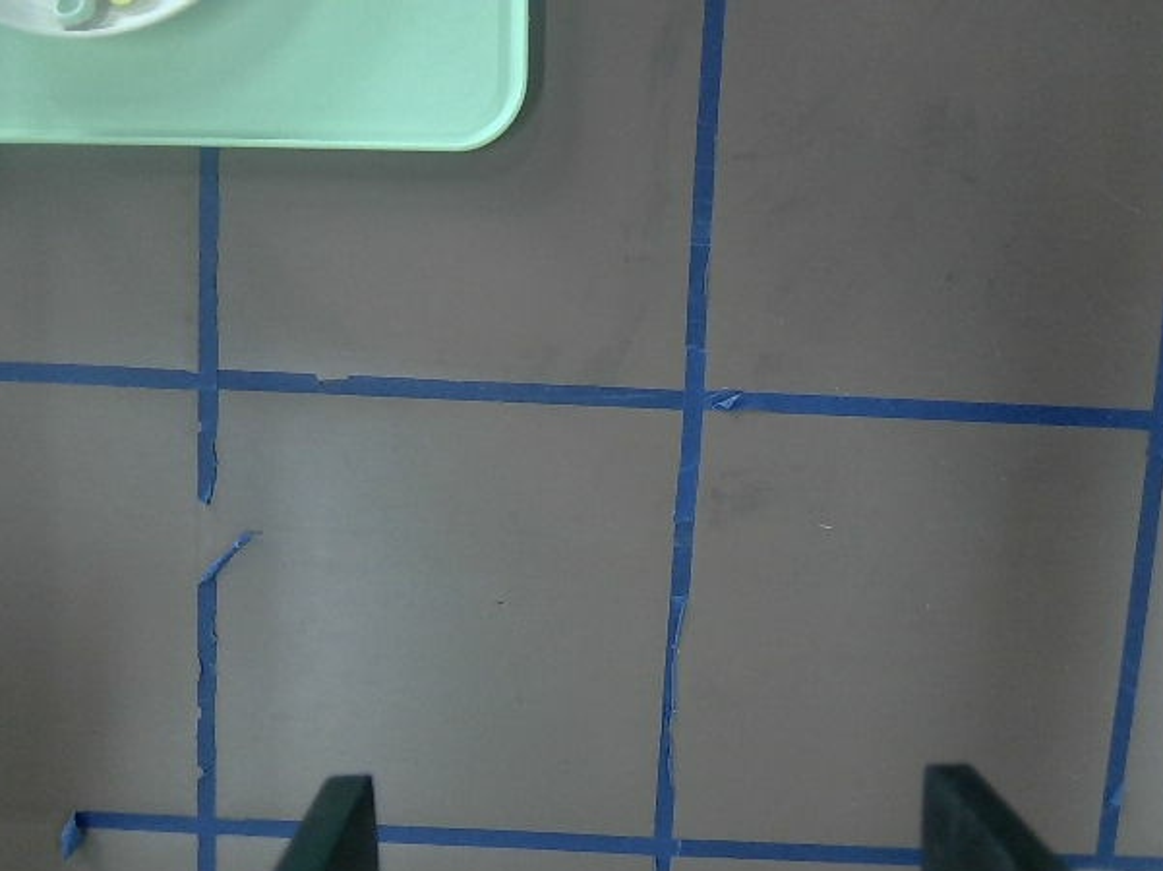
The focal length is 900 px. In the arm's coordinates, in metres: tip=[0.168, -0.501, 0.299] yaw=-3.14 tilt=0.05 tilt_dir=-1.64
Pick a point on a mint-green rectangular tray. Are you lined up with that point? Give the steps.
Mint-green rectangular tray: at (238, 72)
Where the gripper would land: (604, 551)
Offset right in the picture: about -0.172 m
Offset up in the picture: about 0.238 m
Picture right, in the arm's axes = (cos(yaw), sin(yaw)) = (cos(-3.14), sin(-3.14)) = (-1.000, -0.002)
Picture up, in the arm's axes = (-sin(yaw), cos(yaw)) = (0.002, -1.000)
Move = offset right * picture right + offset up * picture up = -0.172 * (-1.000, -0.002) + 0.238 * (0.002, -1.000) = (0.172, -0.238) m
New position = tip + move = (0.168, -0.501) + (0.172, -0.238) = (0.340, -0.739) m
Distance to move = sqrt(0.172^2 + (-0.238)^2) = 0.294 m
Lined up (within 0.02 m)? 0.294 >= 0.02, so no
